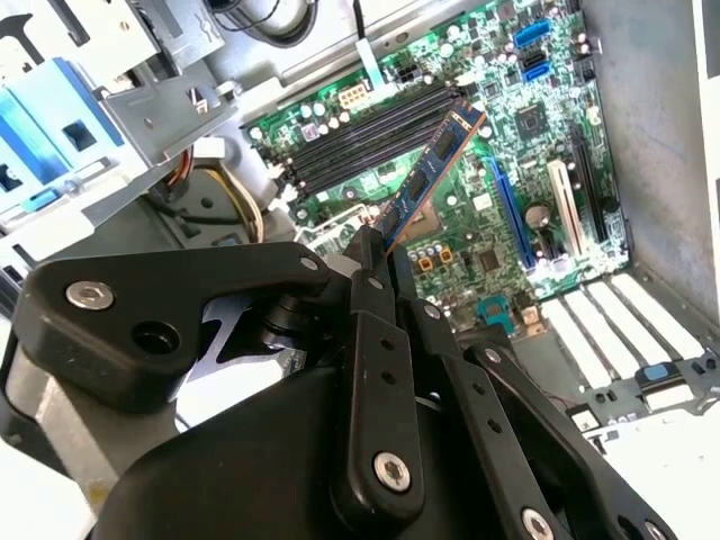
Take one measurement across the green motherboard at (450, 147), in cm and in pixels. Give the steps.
Actual size ≈ 25.1 cm
Opposite edges: (400, 51), (541, 322)
Size in pixels = √((541 − 400)² + (322 − 51)²) = 305 px
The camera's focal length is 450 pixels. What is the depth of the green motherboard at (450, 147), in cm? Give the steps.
Distance from the camera = focal length × actual size / size in pixels = 450 × 25.1 / 305 = 37.0 cm
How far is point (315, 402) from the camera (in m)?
0.077
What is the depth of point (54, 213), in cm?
21.1
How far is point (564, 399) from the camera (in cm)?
30.6
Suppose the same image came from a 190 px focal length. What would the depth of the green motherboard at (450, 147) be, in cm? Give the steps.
Distance from the camera = focal length × actual size / size in pixels = 190 × 25.1 / 305 = 15.6 cm
